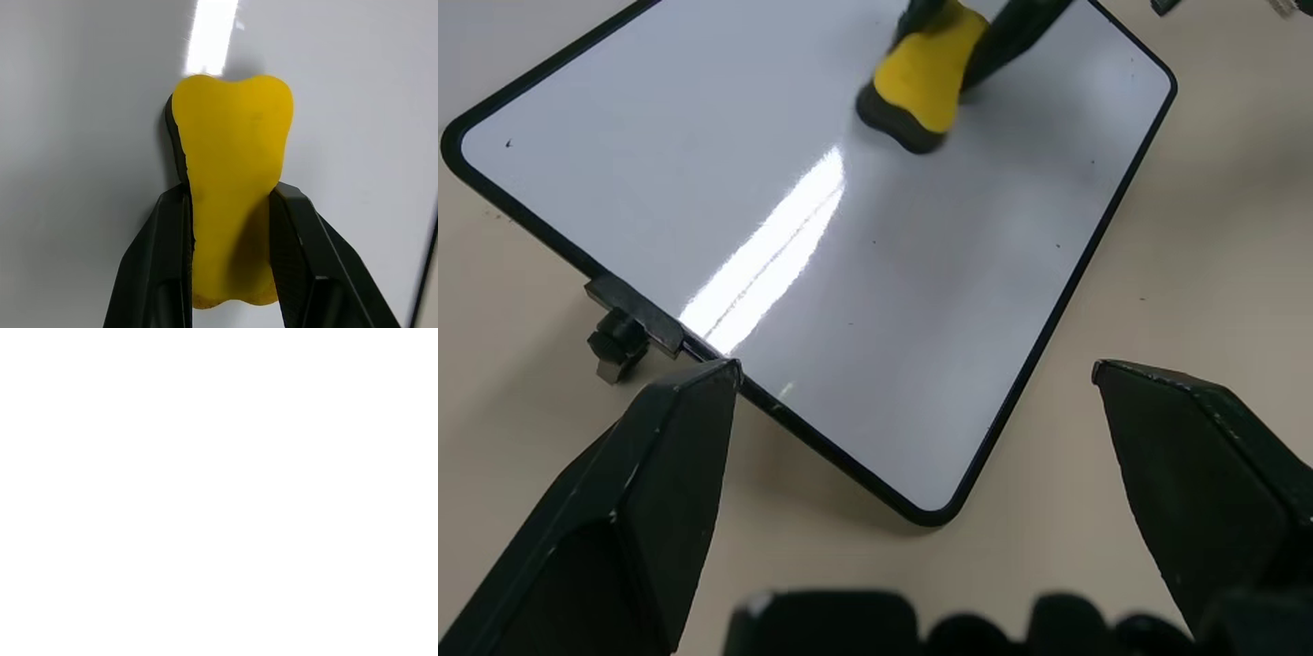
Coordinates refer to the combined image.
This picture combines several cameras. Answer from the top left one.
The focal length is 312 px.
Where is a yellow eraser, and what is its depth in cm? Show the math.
Location: (232, 157)
Opposite edges: (232, 82), (232, 299)
Apparent span = 299 - 82 = 217 px
Physical span ~ 6.3 cm
Depth = focal length * physical span / apparent span = 312 * 6.3 / 217 = 9.1 cm
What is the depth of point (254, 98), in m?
0.084
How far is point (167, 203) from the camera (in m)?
0.080
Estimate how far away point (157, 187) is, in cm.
10.3
